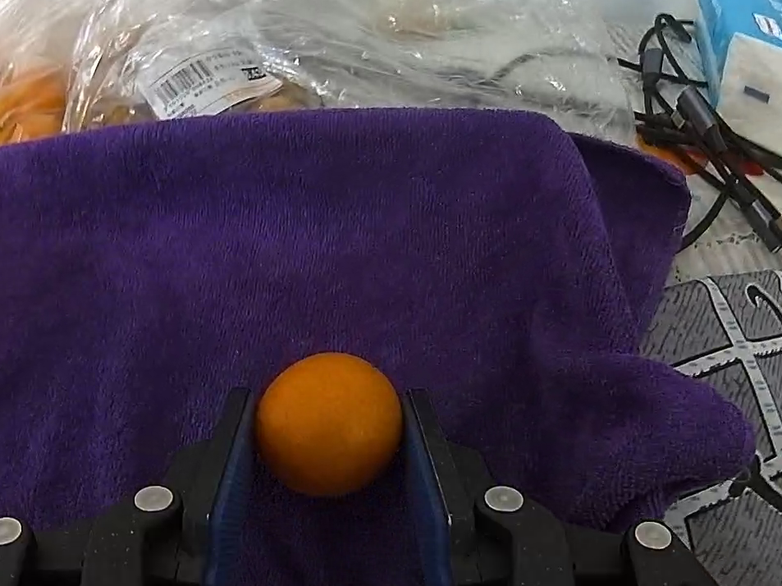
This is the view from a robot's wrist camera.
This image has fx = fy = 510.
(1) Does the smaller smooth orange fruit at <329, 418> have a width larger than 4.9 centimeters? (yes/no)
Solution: No.
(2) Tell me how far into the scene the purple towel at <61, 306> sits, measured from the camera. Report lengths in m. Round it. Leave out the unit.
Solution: 0.16
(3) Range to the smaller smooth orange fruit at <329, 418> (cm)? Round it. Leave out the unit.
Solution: 10
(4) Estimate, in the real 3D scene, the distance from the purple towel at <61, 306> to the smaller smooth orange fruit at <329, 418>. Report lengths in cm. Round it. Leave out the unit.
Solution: 11
